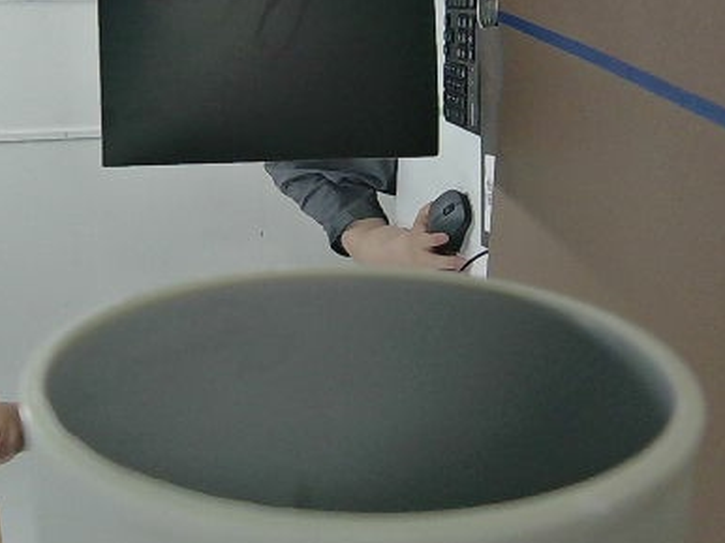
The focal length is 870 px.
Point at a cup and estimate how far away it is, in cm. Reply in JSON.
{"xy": [344, 442], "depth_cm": 15.1}
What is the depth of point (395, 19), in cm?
81.8
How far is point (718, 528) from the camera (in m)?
0.47
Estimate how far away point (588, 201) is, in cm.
59.9
